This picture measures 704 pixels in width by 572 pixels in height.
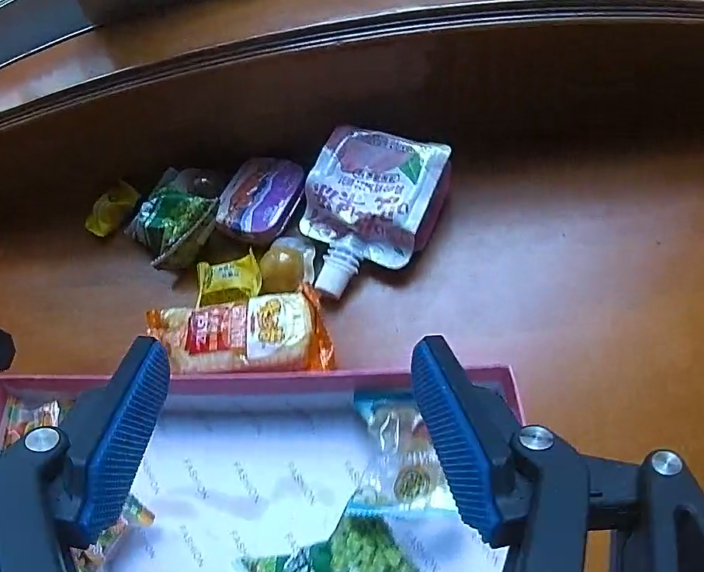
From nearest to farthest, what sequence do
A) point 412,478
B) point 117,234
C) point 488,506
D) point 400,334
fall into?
point 488,506 → point 412,478 → point 400,334 → point 117,234

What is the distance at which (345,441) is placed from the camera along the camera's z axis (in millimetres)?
231

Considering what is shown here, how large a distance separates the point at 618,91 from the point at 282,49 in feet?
0.76

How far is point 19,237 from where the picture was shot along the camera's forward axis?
348 millimetres

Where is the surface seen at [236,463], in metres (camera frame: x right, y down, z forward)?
(-0.057, 0.093, 0.232)

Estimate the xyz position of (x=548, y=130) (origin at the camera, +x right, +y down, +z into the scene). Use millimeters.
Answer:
(144, -106, 313)

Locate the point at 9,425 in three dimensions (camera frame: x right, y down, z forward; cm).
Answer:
(-20.3, 9.4, 23.1)

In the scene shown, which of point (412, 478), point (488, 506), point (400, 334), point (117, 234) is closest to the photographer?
point (488, 506)

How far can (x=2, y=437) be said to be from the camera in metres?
0.23

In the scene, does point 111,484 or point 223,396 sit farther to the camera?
point 223,396

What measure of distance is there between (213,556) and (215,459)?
2.07 inches

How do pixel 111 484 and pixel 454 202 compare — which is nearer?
pixel 111 484

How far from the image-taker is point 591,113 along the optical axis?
0.30m

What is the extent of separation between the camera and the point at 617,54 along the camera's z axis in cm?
25.3

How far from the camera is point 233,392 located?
23.4cm

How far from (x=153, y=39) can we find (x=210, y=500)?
0.31 metres

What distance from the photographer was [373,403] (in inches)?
8.82

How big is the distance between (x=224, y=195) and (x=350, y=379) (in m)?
0.15

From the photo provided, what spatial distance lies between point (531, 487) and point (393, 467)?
14.3 cm

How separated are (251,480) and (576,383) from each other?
17.1cm

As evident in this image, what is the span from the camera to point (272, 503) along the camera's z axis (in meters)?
0.22

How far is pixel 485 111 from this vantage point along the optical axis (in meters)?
0.30
